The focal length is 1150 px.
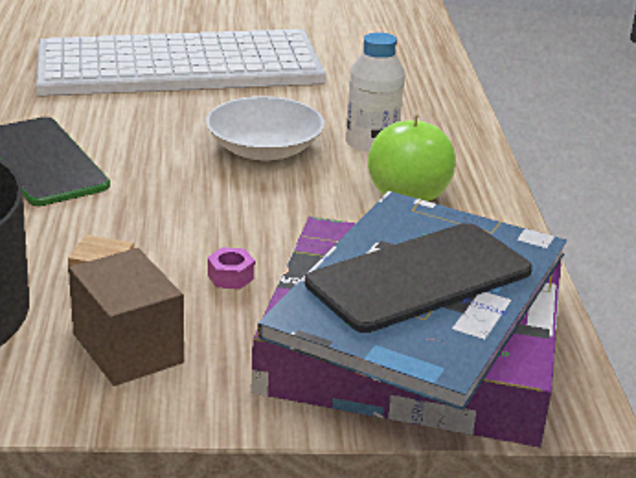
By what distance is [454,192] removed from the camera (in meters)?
1.023

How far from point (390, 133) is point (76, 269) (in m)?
0.317

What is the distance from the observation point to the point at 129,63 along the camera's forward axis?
3.933 feet

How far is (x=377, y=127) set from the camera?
1.069 m

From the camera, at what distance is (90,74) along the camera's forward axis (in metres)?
1.170

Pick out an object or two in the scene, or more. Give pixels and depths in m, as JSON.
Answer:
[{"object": "bowl", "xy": [265, 127], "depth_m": 1.105}, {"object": "phone", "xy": [45, 160], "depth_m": 1.021}, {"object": "bottle", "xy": [374, 91], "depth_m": 1.051}]

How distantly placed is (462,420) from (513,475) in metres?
0.048

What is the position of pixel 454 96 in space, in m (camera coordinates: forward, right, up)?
(1.201, 0.141, 0.147)

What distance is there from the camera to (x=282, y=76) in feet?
3.929

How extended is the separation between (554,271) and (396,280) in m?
0.130

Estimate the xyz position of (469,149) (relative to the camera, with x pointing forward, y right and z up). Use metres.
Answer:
(1.096, 0.142, 0.084)

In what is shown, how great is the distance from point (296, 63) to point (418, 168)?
0.315 meters

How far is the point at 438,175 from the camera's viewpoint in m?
0.964

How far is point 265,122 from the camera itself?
43.61 inches

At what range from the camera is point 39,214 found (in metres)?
0.956
